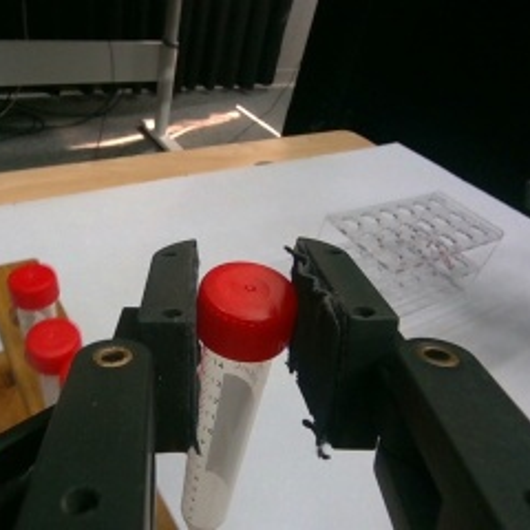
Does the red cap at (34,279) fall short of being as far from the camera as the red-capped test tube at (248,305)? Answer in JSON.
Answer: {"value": "no"}
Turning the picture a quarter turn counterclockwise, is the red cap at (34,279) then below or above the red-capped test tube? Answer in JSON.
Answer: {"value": "below"}
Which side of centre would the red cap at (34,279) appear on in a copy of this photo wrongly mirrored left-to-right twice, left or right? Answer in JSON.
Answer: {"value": "left"}
